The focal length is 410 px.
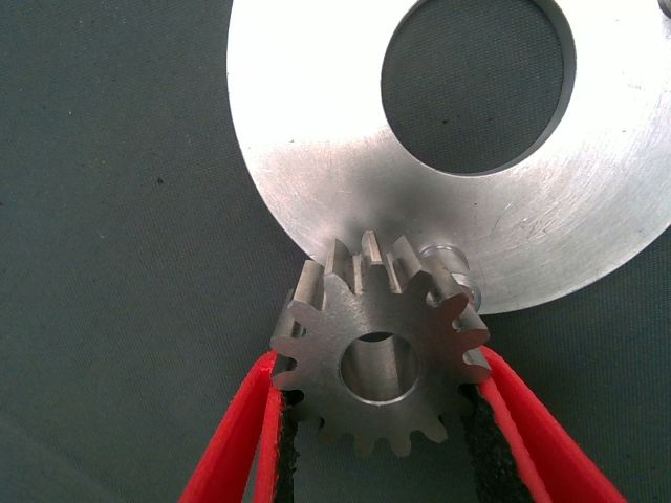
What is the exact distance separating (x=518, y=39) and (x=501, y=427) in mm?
104

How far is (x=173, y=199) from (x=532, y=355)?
133 mm

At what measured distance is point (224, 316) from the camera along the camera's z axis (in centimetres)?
14.6

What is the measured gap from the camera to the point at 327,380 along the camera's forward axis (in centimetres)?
7.5

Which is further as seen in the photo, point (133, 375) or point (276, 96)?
point (133, 375)

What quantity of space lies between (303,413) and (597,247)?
10.2 cm

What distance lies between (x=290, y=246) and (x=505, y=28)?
90 mm

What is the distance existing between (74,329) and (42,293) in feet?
0.058

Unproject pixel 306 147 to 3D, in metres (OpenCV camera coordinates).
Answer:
(-0.009, -0.034, 0.121)

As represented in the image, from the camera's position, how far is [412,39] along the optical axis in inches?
4.53

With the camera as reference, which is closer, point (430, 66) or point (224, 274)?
point (430, 66)

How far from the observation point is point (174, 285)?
0.144m

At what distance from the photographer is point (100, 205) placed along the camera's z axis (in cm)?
13.8

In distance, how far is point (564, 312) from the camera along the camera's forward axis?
13.2cm

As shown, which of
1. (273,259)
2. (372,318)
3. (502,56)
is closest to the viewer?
(372,318)

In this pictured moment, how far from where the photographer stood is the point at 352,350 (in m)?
0.087

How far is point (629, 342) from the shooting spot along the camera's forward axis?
0.440ft

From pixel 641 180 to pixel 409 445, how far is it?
0.330ft

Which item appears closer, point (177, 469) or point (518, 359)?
point (518, 359)

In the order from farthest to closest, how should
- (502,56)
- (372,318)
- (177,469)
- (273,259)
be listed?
(177,469) → (273,259) → (502,56) → (372,318)

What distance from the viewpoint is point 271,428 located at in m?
0.068

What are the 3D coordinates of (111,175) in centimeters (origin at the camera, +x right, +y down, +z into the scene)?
(-7.6, -2.8, 13.5)

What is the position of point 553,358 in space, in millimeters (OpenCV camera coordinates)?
(74, 34, 138)
